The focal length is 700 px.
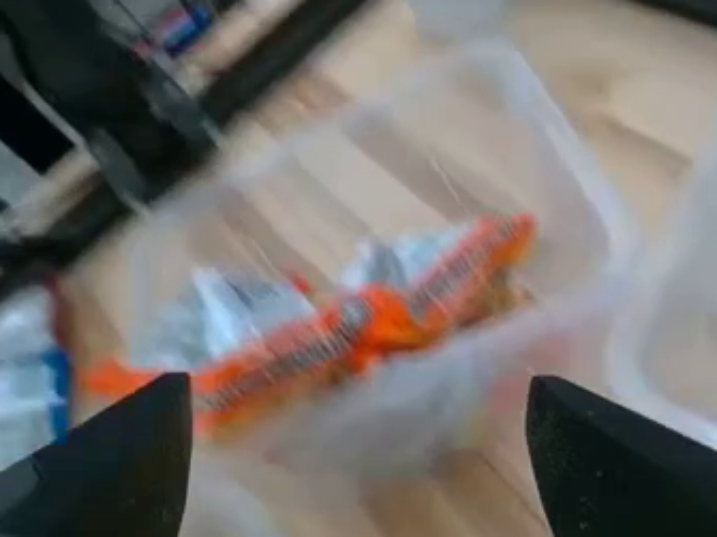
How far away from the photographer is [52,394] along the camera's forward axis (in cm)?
56.8

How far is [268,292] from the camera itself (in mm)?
320

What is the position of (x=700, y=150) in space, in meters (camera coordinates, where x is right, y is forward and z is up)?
(0.221, 0.472, 0.076)

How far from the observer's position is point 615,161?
1.626 ft

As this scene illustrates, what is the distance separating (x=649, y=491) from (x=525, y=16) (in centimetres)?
60.5

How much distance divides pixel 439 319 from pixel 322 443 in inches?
3.45

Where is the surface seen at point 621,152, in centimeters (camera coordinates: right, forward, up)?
(18.1, 49.9, 7.9)

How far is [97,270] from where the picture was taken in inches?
27.32

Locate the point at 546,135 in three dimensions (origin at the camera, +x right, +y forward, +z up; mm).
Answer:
(87, 336, 62)

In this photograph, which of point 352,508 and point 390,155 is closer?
point 352,508

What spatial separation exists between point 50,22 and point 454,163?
35.6 centimetres

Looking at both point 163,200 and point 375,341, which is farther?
point 163,200

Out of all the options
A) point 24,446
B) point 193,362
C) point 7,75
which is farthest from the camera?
point 7,75

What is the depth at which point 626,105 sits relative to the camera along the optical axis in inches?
20.46

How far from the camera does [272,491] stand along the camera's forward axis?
462 mm

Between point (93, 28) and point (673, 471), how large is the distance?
617mm

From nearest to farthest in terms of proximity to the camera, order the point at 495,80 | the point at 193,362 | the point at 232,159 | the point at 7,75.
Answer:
the point at 193,362, the point at 495,80, the point at 232,159, the point at 7,75

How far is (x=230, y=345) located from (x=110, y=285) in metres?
0.413

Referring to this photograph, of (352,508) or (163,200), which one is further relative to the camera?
(163,200)

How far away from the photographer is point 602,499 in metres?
0.086

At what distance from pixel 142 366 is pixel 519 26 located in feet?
1.491

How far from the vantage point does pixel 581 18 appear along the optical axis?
0.589 meters

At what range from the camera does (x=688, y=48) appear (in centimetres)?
52.5
